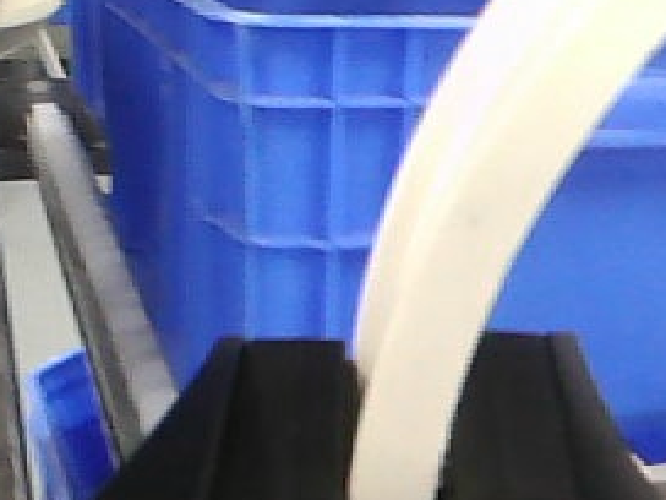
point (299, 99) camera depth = 16.0 inches
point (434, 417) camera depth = 3.9 inches
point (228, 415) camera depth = 4.0 inches
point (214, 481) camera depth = 3.7 inches
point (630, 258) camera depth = 20.2 inches
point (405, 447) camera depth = 3.9 inches
